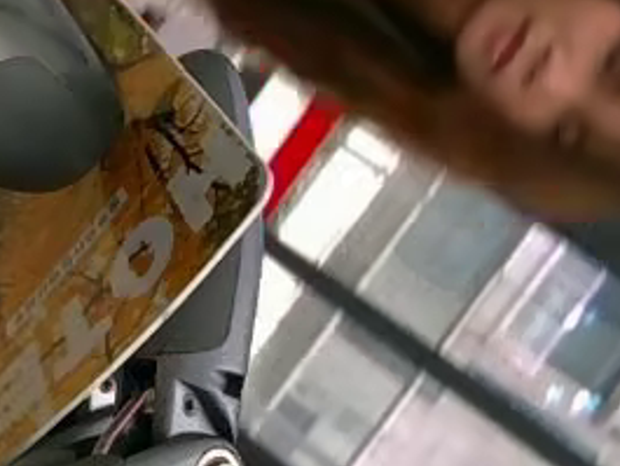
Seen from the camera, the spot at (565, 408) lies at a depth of 2.7 m.
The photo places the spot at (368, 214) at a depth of 2.8 m.
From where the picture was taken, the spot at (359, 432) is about 2.7 m away.
